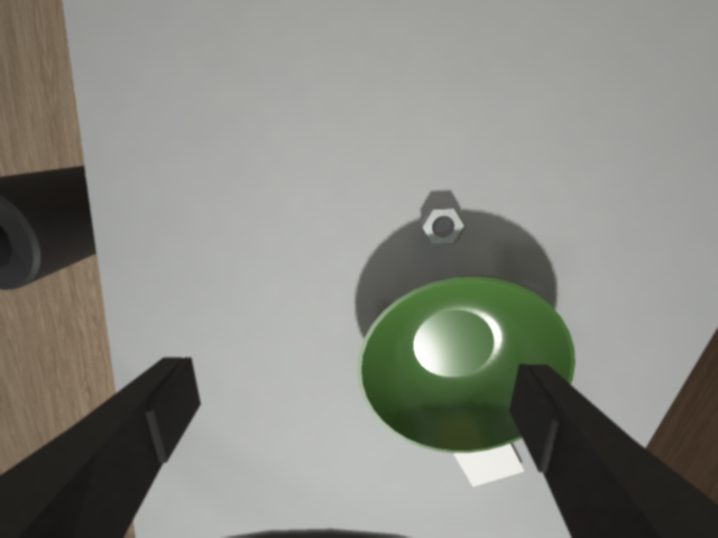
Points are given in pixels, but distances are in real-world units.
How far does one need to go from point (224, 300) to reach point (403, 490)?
0.275 m

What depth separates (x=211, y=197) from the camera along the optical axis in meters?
0.284

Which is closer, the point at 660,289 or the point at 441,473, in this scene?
the point at 660,289

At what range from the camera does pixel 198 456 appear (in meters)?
0.390

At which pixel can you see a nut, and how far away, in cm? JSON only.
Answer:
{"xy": [449, 232], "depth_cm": 27.3}

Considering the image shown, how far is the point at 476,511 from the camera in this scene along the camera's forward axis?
393 millimetres

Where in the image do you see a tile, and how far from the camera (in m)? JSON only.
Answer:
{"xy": [489, 464], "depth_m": 0.356}

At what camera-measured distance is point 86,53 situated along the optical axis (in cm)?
25.2

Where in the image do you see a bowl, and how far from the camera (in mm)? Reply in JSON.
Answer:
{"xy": [458, 361], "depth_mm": 319}

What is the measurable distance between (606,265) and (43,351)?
1.745 m

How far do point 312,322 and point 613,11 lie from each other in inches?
11.82

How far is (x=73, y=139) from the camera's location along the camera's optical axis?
1.046 meters

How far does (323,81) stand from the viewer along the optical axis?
0.248 metres

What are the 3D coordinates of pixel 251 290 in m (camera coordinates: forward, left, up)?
(0.312, 0.092, -0.019)

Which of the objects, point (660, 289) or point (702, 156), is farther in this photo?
point (660, 289)

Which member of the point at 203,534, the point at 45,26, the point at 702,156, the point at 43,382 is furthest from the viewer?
the point at 43,382

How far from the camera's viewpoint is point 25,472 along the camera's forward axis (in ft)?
0.211

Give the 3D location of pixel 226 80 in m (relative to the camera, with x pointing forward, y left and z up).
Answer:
(0.252, 0.092, 0.131)

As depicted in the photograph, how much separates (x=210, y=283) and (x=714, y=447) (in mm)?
791

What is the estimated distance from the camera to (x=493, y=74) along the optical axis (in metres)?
0.240
